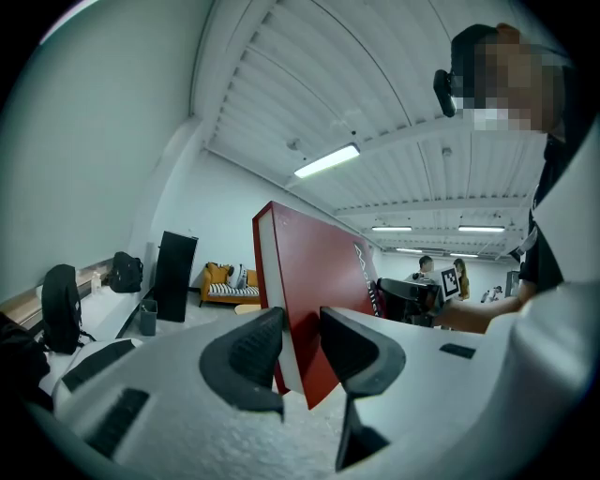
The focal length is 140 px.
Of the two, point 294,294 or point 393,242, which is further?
point 393,242

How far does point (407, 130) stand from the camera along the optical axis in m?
1.152

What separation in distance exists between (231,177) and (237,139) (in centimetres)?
76.8

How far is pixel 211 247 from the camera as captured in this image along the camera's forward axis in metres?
2.430

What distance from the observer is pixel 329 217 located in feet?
14.271

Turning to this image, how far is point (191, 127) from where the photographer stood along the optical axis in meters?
1.291

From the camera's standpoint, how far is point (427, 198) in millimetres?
2246

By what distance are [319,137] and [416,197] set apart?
7.575 ft

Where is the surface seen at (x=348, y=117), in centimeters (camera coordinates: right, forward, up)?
(59.8, 134.5, 146.2)

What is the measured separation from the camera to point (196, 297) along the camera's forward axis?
2.039 metres

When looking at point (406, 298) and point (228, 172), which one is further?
point (228, 172)

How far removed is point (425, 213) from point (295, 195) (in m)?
3.294

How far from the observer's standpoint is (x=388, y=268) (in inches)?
219.36

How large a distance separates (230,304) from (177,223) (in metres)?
1.695

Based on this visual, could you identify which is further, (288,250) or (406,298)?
(406,298)

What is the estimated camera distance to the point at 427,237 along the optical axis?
12.530ft

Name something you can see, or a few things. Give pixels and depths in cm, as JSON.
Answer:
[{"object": "book", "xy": [314, 291], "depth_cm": 12.0}]

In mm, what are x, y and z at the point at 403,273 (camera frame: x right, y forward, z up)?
(4354, 5026, -1414)
